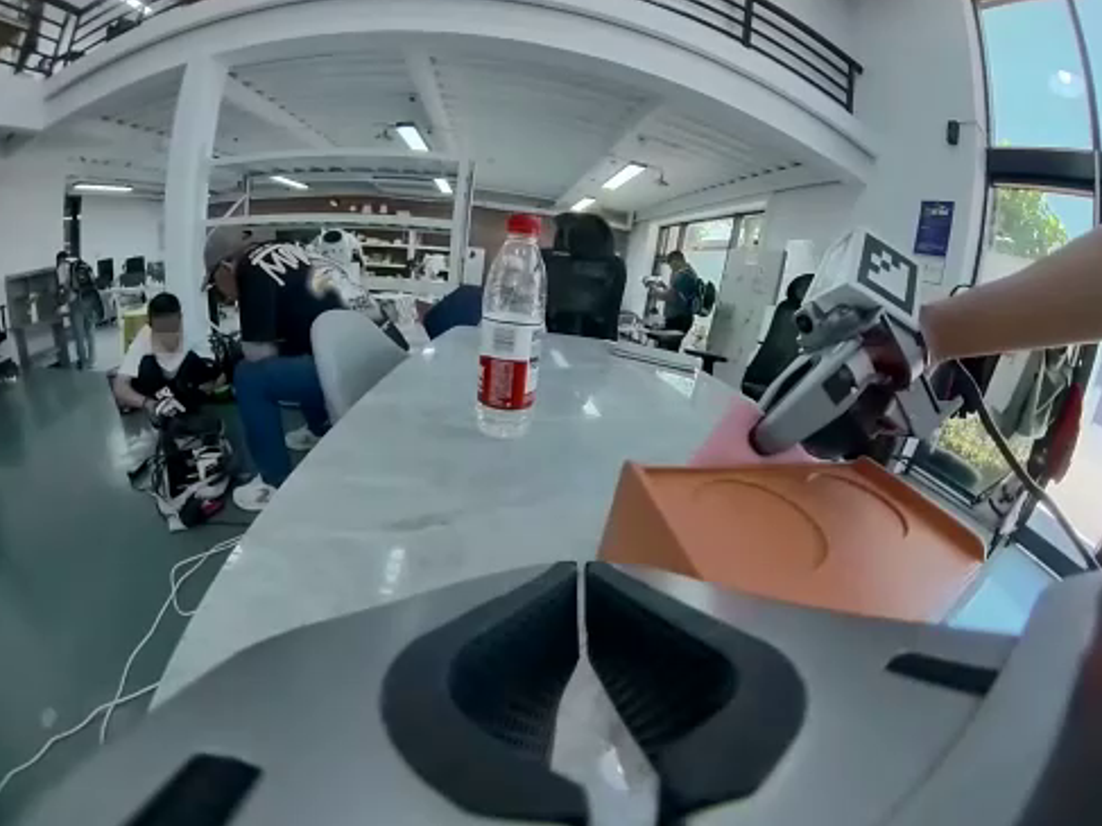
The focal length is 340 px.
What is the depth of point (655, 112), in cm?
231.7
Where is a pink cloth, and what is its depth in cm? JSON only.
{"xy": [725, 446], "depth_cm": 23.3}
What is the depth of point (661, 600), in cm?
8.1
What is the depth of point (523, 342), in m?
0.326
